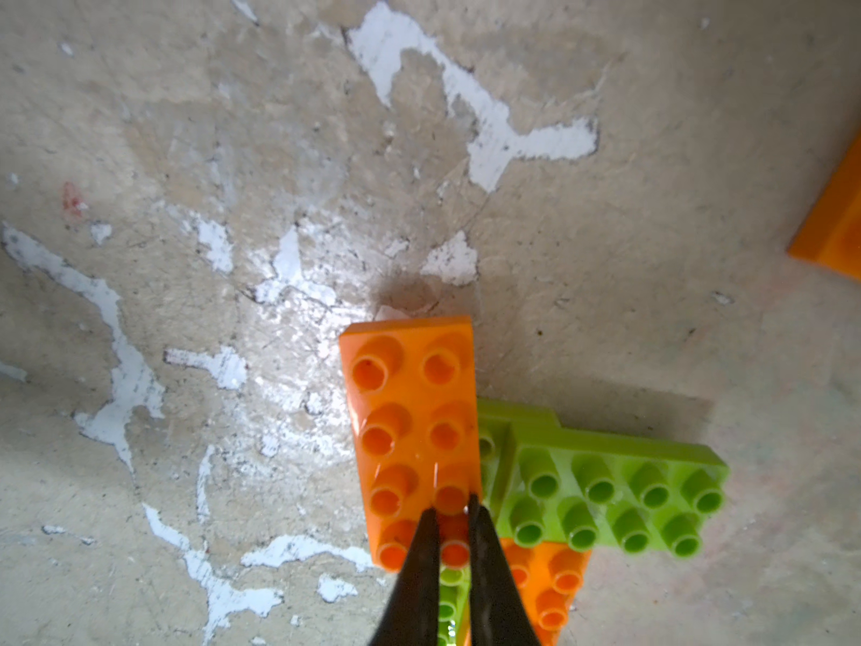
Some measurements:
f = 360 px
Query: How far is the lime brick at (613, 498) from the end of the gripper fingers? Answer in a sentence.
Result: That's about 1.7 inches.
